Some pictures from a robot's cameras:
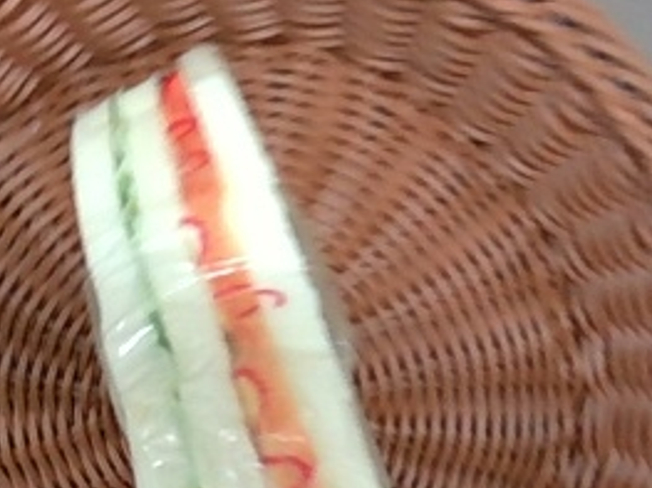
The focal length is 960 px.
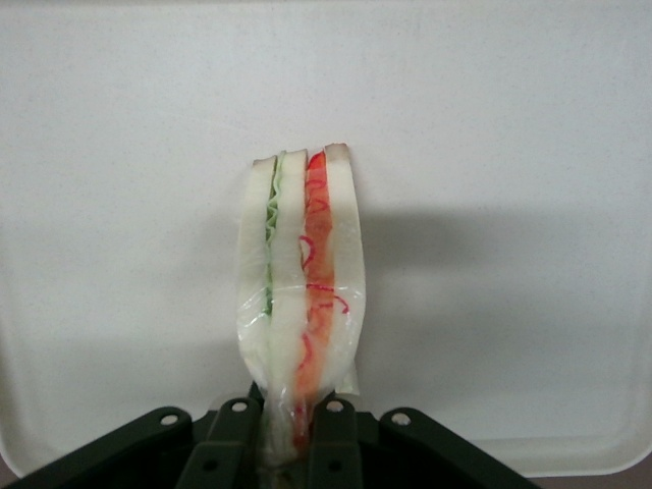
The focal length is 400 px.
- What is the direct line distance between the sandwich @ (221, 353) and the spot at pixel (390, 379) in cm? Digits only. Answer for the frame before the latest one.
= 10.3
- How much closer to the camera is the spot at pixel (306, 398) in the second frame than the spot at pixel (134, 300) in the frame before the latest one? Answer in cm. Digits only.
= 10.3
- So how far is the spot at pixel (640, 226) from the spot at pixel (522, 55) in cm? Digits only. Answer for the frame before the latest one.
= 5.8
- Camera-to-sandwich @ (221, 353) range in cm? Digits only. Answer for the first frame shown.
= 20.9
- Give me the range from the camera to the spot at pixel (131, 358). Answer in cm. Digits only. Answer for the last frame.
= 22.2
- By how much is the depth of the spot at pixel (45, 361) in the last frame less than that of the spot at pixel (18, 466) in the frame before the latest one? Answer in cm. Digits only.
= 7.6
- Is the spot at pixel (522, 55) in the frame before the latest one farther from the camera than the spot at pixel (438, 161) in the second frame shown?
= yes
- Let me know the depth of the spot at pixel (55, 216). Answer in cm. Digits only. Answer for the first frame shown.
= 28.9
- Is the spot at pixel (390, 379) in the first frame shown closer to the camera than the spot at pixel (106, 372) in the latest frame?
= no
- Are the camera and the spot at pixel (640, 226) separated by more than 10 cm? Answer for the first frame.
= yes
